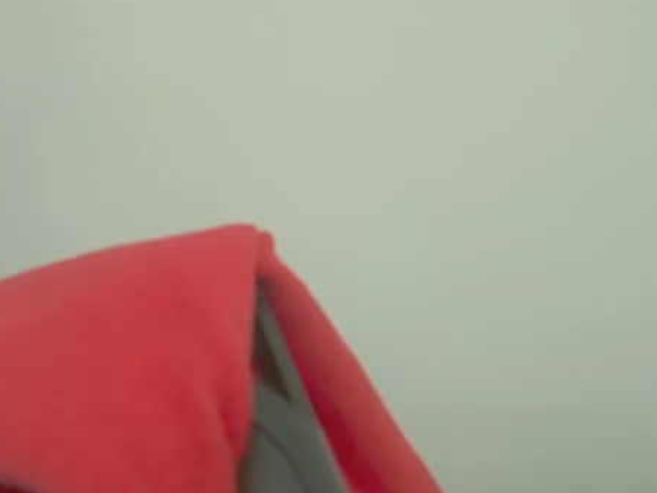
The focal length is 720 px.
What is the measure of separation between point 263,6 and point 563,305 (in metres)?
0.391

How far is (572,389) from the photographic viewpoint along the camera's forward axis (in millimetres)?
749

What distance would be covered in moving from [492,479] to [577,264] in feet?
0.793

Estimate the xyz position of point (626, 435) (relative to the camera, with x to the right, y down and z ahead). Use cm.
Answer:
(27.7, 18.0, 75.5)

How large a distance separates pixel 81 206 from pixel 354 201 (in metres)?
0.296

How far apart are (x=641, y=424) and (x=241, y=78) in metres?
0.499

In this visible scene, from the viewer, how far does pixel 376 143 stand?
70.7 centimetres

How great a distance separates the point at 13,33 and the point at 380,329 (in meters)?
0.493

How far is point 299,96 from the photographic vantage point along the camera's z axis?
0.704 metres

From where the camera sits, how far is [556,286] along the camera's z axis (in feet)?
2.366

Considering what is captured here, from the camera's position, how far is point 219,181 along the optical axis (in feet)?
2.425

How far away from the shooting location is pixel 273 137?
2.358ft

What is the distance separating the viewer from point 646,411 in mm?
745

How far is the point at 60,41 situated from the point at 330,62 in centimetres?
28.1

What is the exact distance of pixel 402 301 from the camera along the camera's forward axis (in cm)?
74.7

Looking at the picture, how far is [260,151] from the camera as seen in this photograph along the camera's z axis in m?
0.725

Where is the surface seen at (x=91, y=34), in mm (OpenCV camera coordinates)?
(-239, -218, 716)

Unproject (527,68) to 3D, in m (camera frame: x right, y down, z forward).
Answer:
(0.163, -0.150, 0.669)
